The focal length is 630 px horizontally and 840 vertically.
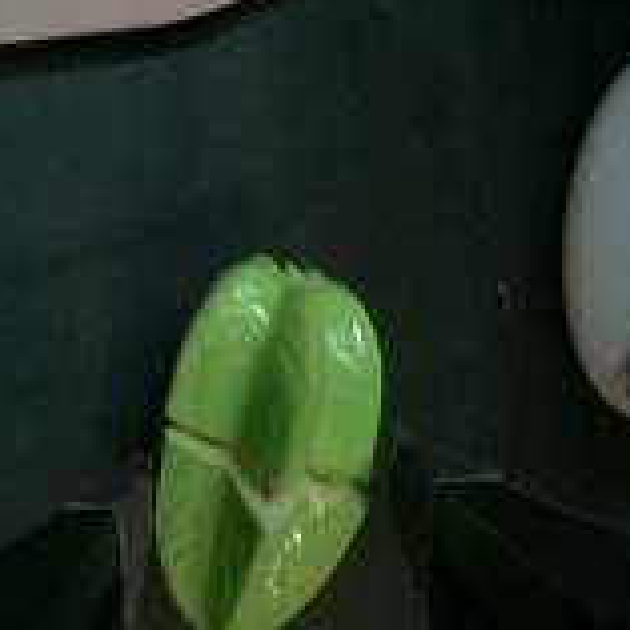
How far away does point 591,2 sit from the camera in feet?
0.764

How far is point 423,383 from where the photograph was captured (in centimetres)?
20.6

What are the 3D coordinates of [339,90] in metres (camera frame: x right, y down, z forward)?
(0.006, -0.047, 0.183)

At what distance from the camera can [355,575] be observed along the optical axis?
0.650 ft

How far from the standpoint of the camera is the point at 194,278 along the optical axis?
16.4cm

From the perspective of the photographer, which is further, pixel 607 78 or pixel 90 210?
pixel 607 78

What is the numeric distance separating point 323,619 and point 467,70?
13.6 centimetres

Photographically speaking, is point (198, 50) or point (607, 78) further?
point (607, 78)

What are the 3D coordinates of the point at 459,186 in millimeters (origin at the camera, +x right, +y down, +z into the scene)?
(45, -30, 208)

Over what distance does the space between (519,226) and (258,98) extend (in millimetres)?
101

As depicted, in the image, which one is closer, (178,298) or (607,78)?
(178,298)

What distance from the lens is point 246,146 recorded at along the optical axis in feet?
0.555

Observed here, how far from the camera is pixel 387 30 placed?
7.49 inches

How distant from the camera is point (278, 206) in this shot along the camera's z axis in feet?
0.575

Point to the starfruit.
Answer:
[266,503]

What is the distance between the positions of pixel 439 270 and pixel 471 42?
0.177 feet

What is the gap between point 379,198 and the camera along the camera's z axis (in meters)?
0.193
